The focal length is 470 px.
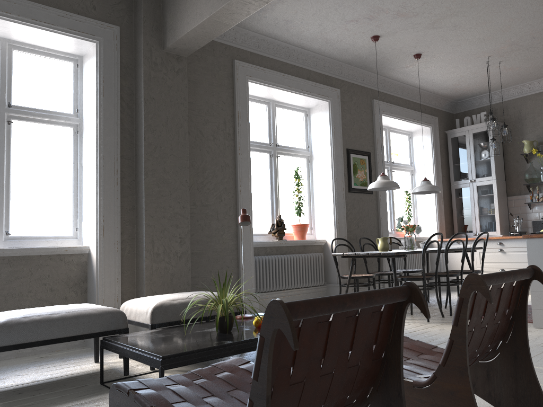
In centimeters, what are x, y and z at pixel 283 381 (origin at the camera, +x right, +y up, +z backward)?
(-2, -43, -112)

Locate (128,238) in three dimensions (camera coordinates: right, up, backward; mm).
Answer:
(-1524, -323, -4372)

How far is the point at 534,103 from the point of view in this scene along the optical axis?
24.9 ft

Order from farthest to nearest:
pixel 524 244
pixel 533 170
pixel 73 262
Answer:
pixel 533 170 > pixel 524 244 > pixel 73 262

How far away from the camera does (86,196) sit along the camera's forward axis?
4392mm

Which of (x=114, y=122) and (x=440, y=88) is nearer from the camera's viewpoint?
(x=114, y=122)

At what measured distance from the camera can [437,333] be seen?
13.9 ft

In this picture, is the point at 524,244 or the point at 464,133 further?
the point at 464,133

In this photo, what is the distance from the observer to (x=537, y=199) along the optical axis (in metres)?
7.38

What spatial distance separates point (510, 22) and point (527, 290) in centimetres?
455

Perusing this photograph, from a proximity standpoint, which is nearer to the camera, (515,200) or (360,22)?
(360,22)

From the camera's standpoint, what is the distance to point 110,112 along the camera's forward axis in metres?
4.34

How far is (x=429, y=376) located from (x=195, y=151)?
3724mm

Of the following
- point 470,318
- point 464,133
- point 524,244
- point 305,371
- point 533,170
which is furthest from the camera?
point 464,133

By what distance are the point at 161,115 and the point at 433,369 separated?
3505mm

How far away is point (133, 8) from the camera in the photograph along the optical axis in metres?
4.62

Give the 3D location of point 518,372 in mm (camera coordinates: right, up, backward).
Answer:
(927, -691, -1916)

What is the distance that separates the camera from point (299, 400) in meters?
1.18

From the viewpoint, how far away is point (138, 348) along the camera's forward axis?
8.54ft

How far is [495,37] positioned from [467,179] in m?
2.78

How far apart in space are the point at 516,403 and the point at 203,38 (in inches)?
149

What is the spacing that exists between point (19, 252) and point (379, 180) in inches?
145

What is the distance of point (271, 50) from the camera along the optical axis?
18.9 ft
